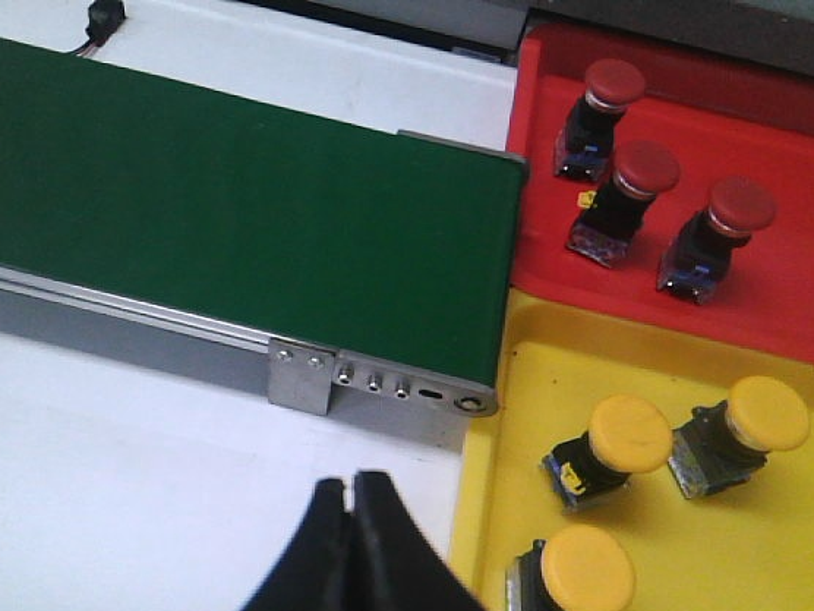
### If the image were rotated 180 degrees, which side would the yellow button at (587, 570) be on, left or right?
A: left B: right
A

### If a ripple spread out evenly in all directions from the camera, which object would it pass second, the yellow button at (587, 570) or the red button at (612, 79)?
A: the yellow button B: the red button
B

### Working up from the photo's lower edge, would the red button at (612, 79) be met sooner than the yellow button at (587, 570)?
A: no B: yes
A

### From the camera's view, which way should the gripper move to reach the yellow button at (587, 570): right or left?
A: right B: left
A

